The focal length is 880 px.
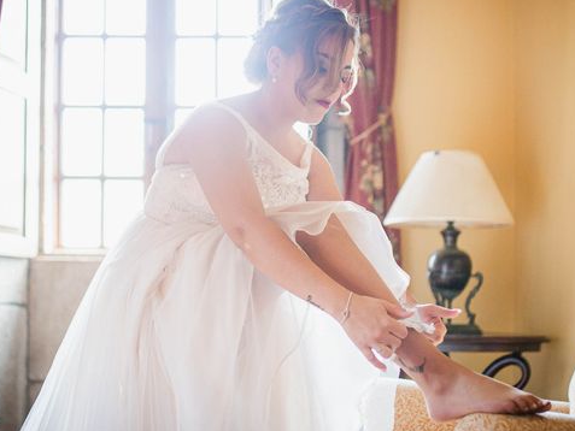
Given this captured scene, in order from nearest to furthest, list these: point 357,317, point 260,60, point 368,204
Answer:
point 357,317
point 260,60
point 368,204

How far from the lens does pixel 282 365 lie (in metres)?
1.58

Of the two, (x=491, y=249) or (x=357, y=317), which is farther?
(x=491, y=249)

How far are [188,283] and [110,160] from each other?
2525mm

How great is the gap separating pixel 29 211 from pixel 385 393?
2.28 m

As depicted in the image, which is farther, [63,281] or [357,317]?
[63,281]

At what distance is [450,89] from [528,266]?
79cm

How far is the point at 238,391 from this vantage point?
153 cm

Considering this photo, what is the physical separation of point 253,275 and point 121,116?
101 inches

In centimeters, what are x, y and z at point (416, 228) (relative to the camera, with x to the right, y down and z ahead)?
(52, 5, 353)

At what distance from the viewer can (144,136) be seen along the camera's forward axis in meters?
3.99

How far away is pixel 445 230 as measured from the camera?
3193 millimetres

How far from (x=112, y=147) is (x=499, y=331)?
6.21 ft

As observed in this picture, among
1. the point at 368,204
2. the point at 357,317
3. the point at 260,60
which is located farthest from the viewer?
the point at 368,204

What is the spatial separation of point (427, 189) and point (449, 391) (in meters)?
1.64

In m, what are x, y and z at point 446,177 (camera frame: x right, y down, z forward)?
(0.56, -0.13, 3.05)

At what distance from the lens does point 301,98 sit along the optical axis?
183 centimetres

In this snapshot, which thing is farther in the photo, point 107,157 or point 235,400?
point 107,157

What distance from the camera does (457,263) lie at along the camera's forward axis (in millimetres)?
3137

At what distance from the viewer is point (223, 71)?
13.2 feet

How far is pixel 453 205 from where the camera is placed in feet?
9.87

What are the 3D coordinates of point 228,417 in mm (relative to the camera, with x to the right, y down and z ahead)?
(-100, 343, 1499)

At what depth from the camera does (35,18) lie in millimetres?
3898
